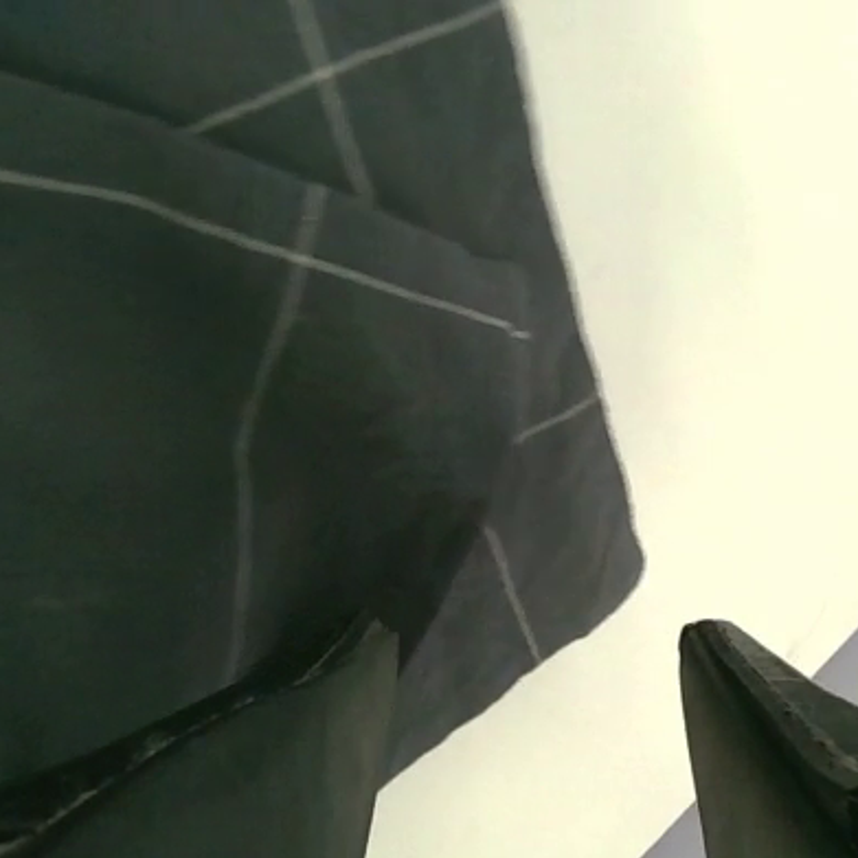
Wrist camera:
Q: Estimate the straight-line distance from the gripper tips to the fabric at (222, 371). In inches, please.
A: 3 in.
